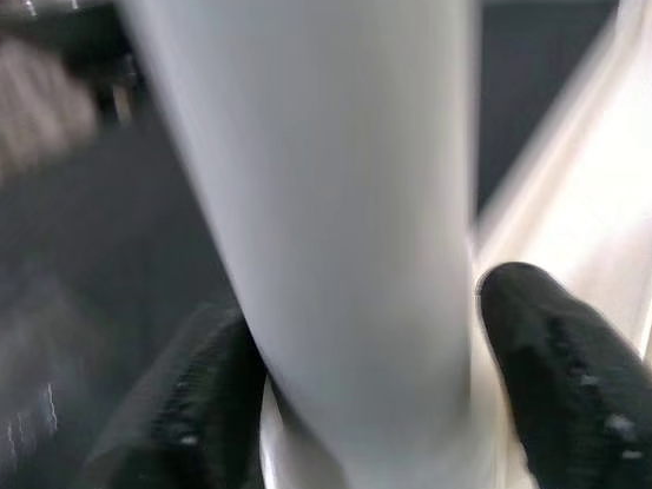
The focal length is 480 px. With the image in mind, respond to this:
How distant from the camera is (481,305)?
84 mm

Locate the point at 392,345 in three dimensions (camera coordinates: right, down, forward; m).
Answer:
(0.010, 0.015, 0.069)

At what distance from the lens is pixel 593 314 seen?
0.228ft

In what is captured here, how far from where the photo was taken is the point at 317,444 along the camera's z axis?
8.0 centimetres

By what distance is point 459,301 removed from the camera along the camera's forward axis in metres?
0.07

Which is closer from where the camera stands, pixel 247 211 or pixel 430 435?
pixel 247 211

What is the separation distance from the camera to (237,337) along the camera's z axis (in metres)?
0.07

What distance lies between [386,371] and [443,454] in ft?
0.09

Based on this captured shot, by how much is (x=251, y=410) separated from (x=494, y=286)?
0.146 feet

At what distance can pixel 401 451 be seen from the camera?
0.08 m

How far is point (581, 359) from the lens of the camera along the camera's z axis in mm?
63

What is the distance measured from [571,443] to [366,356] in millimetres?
30

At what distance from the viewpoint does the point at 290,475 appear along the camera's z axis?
86 mm

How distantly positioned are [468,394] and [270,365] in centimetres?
3.6

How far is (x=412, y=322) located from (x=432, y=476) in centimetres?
3.7

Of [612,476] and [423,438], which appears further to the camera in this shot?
[423,438]

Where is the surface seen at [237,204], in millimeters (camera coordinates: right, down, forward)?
(-11, -5, 59)

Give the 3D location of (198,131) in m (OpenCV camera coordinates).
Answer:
(-0.015, -0.013, 0.057)

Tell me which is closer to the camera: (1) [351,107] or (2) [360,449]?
(1) [351,107]

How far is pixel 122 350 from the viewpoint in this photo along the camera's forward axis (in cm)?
19.1

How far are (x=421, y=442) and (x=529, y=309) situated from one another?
0.03 meters
